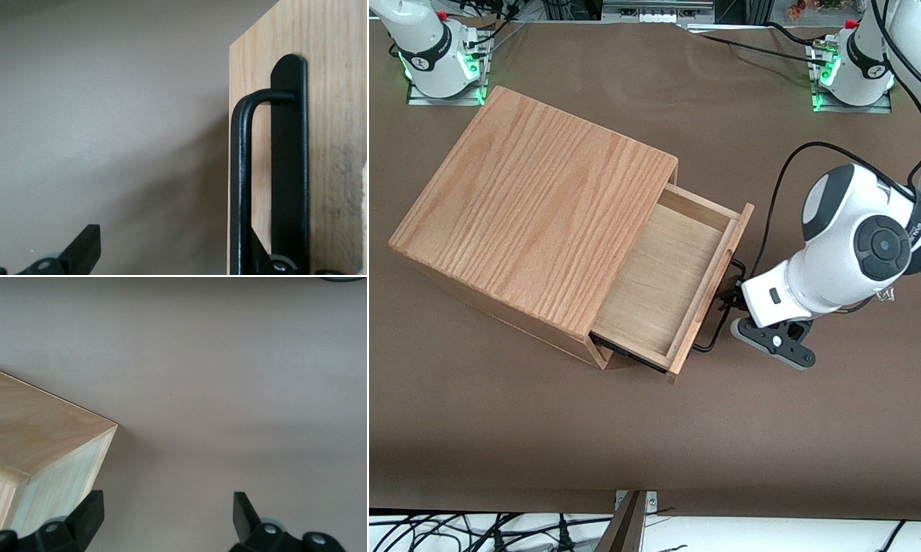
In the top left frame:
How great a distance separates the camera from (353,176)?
0.309 feet

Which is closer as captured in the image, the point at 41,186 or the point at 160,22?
the point at 41,186

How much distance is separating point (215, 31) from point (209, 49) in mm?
32

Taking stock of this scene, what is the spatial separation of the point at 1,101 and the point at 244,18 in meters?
0.384

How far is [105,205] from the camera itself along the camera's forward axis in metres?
0.343

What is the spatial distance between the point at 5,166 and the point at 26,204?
0.192ft

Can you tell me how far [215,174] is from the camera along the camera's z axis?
0.383 meters

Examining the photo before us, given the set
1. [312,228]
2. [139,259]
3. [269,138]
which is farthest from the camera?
[139,259]

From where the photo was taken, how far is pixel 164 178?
363 mm

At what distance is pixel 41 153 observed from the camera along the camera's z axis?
0.324m

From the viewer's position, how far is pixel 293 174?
12.2cm

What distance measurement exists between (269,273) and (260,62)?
129mm

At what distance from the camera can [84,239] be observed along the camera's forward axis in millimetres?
126

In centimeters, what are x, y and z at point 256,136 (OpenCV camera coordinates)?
(5.0, -0.1, 16.1)

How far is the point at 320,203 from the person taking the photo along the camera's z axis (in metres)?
0.108

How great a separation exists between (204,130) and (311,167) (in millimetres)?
267

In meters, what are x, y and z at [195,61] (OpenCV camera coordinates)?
(0.020, -0.120, 0.375)

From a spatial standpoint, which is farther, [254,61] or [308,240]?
[254,61]

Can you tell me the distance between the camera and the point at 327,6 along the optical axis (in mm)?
110

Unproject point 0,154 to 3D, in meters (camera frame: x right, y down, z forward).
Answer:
(-0.245, 0.023, 0.312)

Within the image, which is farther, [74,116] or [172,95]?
[172,95]

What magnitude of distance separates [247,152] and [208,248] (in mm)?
319

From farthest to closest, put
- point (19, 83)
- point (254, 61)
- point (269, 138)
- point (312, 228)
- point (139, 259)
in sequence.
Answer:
point (139, 259) → point (19, 83) → point (254, 61) → point (269, 138) → point (312, 228)
